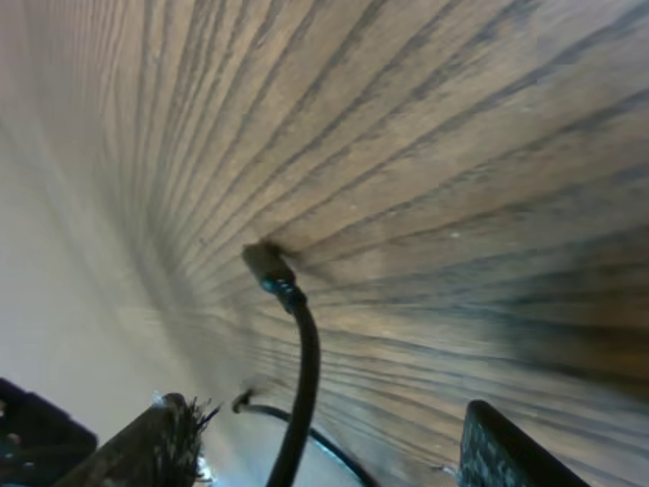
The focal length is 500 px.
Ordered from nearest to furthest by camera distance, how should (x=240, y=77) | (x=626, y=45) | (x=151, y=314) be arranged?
(x=626, y=45) < (x=240, y=77) < (x=151, y=314)

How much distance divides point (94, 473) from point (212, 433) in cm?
53.3

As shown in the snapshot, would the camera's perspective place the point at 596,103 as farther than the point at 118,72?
No

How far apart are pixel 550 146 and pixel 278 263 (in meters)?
0.110

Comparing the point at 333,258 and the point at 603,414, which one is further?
the point at 333,258

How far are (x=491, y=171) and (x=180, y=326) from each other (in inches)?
14.11

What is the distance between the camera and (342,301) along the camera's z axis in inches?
5.88

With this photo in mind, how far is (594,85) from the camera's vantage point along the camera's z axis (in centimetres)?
6.3

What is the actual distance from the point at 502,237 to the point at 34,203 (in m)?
0.957

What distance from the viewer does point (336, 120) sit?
0.109 metres

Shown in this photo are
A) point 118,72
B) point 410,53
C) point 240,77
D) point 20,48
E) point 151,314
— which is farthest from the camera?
point 151,314

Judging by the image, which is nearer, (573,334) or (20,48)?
(573,334)

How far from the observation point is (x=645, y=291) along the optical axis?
70mm

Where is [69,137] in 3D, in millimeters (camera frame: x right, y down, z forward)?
(-201, -84, 396)

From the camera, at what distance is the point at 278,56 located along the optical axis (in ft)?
0.378

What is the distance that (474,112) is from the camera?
0.079 m

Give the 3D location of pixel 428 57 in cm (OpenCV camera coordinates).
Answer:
(1.7, -3.1, 8.2)

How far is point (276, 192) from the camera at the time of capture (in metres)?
0.150

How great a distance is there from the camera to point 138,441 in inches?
2.82

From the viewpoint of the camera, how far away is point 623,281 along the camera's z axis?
72 mm

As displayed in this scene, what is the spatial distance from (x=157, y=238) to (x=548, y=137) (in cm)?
28.0

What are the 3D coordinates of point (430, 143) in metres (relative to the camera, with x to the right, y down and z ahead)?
(0.019, -0.018, 0.090)

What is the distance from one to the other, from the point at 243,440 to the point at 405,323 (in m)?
0.334
